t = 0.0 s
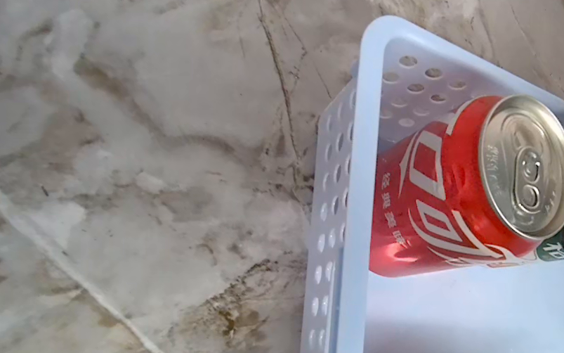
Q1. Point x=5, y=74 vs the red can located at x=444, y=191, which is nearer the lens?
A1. the red can located at x=444, y=191

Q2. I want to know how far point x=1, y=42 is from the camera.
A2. 23.7 cm

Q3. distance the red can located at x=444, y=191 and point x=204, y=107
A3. 13.0 cm

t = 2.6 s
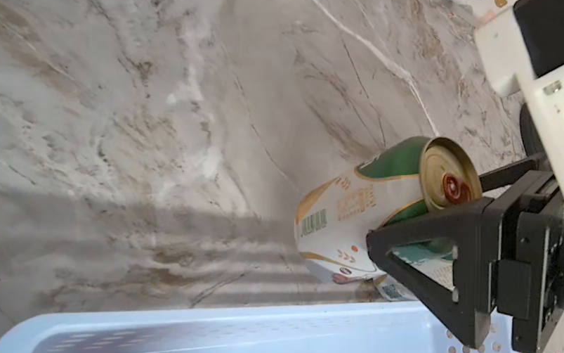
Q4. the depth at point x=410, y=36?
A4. 50.4 cm

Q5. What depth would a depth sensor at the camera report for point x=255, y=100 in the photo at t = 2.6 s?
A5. 37.0 cm

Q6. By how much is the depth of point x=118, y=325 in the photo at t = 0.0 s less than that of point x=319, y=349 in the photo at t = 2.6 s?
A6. 11.2 cm

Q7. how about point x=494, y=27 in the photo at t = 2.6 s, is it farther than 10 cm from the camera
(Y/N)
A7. Y

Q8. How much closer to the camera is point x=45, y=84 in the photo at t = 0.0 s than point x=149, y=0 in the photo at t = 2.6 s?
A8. 11.1 cm

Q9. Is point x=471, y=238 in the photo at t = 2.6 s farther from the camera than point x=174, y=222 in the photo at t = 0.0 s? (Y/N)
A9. N

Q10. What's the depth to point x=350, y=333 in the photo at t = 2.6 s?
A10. 35.0 cm

